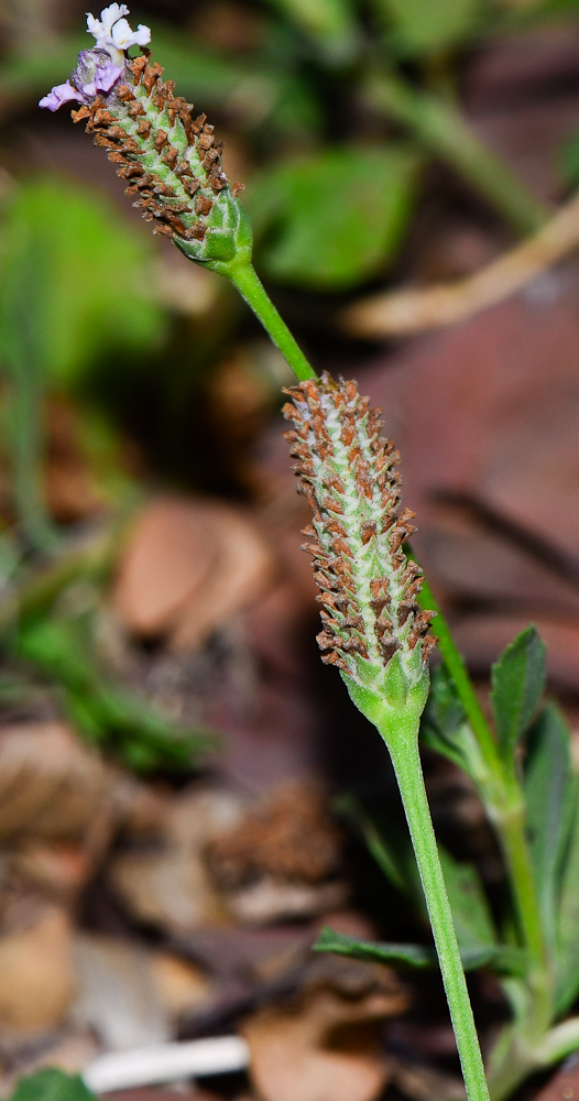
How long does the bud @ (360, 546) measure from end to end in cm? Digits only.
Answer:
1.6
From this photo, how wide is the bud @ (360, 546) in cm? Digits only.
Answer:
0.5
Tell me how far into the scene the leaf @ (418, 952) sits, measured from the camera. (Unit: cm) Digits only.
Answer:
8.5
What's the straight distance from the leaf @ (418, 952) over to the bud @ (360, 546) in cm? Digits only.
Answer:
2.3
How far back from the lens is the bud @ (360, 546) in cm? Digits only.
Answer:
7.6
